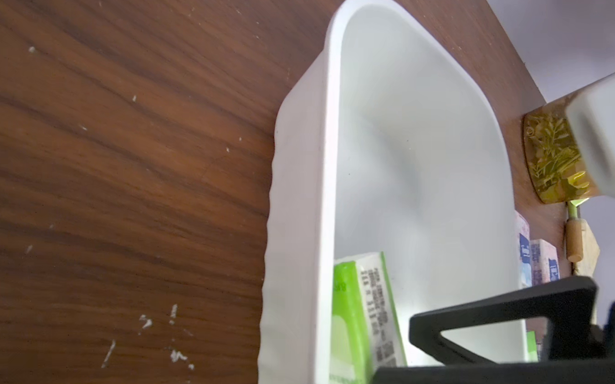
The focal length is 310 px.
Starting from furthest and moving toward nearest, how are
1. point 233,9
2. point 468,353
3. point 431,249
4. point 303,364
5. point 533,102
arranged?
point 533,102
point 431,249
point 233,9
point 468,353
point 303,364

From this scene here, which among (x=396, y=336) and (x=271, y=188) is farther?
(x=271, y=188)

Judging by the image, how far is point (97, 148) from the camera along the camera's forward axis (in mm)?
124

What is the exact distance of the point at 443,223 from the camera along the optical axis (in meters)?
0.23

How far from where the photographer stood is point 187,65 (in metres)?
0.16

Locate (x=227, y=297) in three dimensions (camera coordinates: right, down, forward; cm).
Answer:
(-3.7, 4.7, 14.0)

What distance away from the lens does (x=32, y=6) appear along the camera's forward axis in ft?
0.41

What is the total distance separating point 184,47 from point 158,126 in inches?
1.62

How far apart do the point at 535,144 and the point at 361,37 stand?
16.19 inches

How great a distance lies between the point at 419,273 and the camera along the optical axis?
229 mm

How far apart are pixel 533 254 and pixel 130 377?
16.62 inches

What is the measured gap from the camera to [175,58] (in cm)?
15.3

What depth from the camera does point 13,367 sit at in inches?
3.63

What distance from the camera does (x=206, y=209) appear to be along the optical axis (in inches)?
5.67

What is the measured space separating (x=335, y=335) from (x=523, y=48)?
59.3cm

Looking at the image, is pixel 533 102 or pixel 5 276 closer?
pixel 5 276

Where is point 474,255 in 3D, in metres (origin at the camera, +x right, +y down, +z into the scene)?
(0.120, 0.044, 0.213)

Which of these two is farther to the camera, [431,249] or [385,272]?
[431,249]

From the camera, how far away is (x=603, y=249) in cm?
62.2

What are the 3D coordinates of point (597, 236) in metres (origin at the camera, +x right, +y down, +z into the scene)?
(0.625, 0.090, 0.636)

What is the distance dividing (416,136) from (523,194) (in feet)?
0.95

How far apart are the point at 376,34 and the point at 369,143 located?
0.07 m

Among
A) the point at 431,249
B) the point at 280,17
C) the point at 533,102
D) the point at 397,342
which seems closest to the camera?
the point at 397,342
